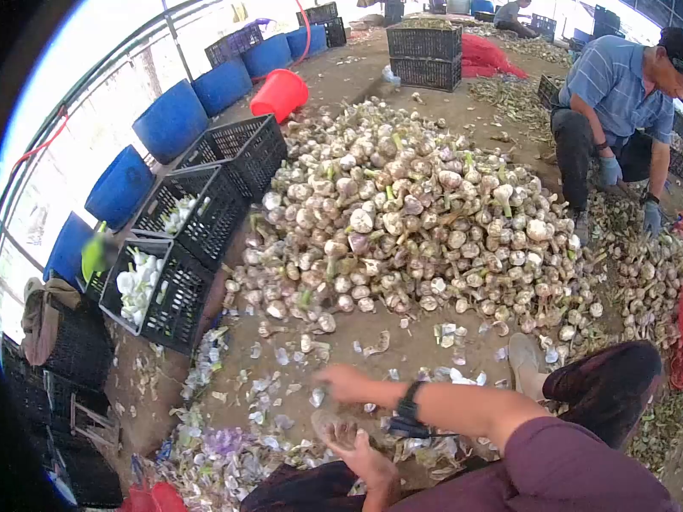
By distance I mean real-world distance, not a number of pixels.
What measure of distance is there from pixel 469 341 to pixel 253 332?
0.700 m

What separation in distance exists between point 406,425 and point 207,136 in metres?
1.286

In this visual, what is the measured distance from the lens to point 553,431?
146 mm

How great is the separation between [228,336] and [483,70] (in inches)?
96.79

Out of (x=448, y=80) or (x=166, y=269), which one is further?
(x=448, y=80)

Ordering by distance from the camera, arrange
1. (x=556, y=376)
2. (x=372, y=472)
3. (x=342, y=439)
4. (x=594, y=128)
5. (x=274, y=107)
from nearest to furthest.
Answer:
(x=372, y=472) → (x=342, y=439) → (x=556, y=376) → (x=594, y=128) → (x=274, y=107)

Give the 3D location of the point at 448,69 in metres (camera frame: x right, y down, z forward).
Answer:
(0.607, -1.194, 1.250)

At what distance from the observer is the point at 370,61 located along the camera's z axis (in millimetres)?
1684

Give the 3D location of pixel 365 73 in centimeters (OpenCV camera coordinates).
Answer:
(10.4, -126.5, 149.7)

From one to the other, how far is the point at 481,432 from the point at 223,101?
2.368 m

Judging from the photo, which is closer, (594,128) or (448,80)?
(594,128)

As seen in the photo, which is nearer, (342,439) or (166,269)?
(342,439)

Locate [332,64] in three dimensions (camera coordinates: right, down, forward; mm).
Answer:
(-164, -1628, 1822)

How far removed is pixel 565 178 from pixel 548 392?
2.521 ft

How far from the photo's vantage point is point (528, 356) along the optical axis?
54.9cm

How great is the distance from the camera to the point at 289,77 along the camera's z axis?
116.9 cm

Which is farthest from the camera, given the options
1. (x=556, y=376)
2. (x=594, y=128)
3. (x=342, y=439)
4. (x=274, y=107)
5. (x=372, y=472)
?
(x=274, y=107)

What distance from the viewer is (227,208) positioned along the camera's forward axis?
34.20 inches

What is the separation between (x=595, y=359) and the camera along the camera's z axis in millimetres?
285

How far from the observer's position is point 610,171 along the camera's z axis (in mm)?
574

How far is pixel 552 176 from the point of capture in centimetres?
97.1

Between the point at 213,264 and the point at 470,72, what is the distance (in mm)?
2117

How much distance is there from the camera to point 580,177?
59.4 cm
